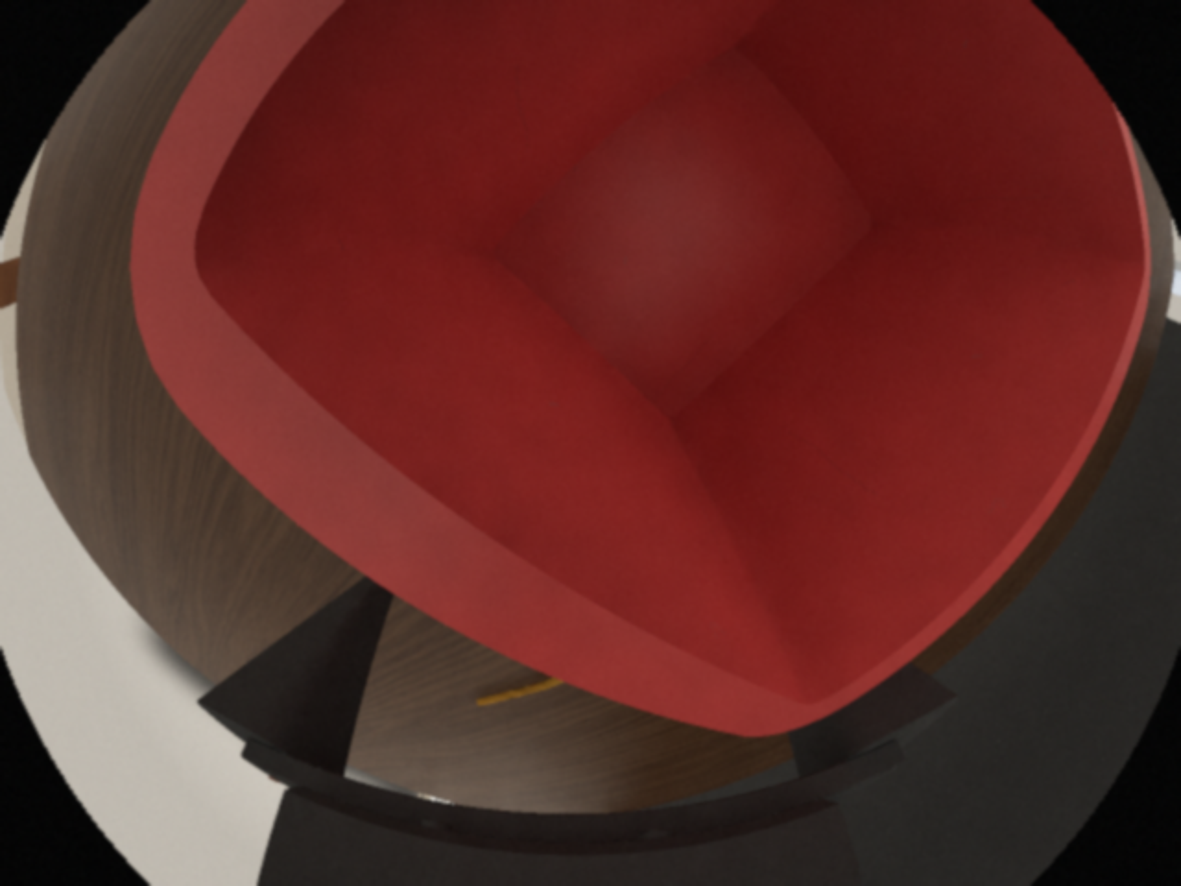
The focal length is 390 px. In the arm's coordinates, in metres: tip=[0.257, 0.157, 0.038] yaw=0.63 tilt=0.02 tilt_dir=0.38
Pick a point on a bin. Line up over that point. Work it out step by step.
Bin: at (683, 277)
Spot straight below the gripper: (562, 539)
Gap right in the image ≈ 0.034 m
Gap up in the image ≈ 0.079 m
Image right, in the arm's axes = (cos(yaw), sin(yaw)) = (cos(0.63), sin(0.63)) = (0.808, 0.589)
Image up, in the arm's axes = (-sin(yaw), cos(yaw)) = (-0.589, 0.808)
Move = gap right * image right + gap up * image up = 0.034 * (0.808, 0.589) + 0.079 * (-0.589, 0.808) = (-0.019, 0.084) m
Target = tip + move = (0.257, 0.157) + (-0.019, 0.084) = (0.238, 0.241) m
Distance to move = sqrt((-0.019)^2 + 0.084^2) = 0.086 m
Already lined up (within 0.02 m)? 0.086 >= 0.02, so no
